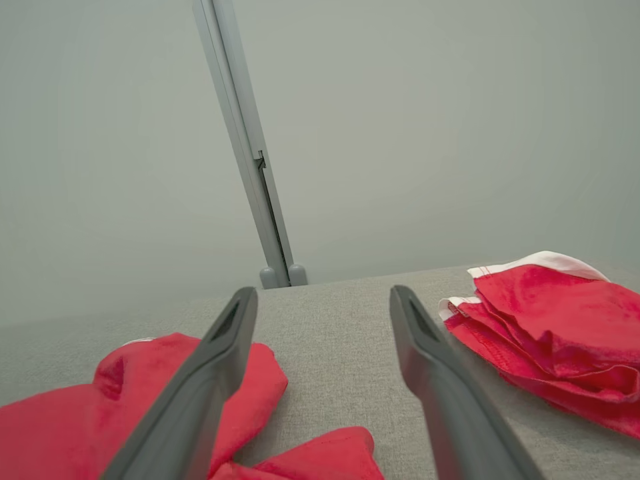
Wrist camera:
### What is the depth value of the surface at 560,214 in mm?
Approximately 685 millimeters.

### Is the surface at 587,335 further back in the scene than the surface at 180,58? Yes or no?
No.

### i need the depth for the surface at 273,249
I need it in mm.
The surface at 273,249 sits about 757 millimeters away.

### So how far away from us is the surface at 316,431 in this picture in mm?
217 millimeters, roughly.

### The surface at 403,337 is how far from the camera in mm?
I'd estimate 86 millimeters.

